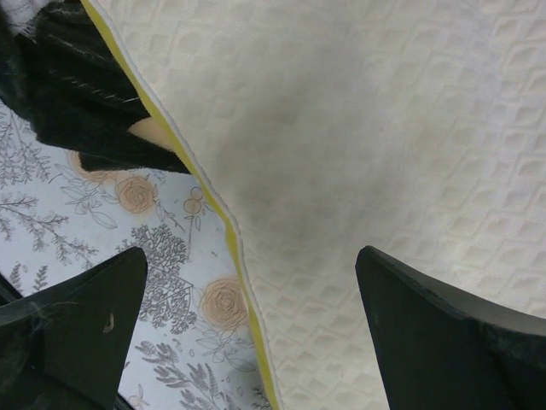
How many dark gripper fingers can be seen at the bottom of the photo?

There are two dark gripper fingers.

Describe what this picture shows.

Two dark gripper fingers reach over a cream textured fabric with a yellow edge, which lies beside some dark fabric on a white cloth with a floral pattern.

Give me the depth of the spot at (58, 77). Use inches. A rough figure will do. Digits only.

7

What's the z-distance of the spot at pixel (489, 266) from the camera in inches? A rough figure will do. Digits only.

7

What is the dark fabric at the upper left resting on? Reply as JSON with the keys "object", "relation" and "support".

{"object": "dark fabric", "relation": "on", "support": "floral-patterned cloth"}

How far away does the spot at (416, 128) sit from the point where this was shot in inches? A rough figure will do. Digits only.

7

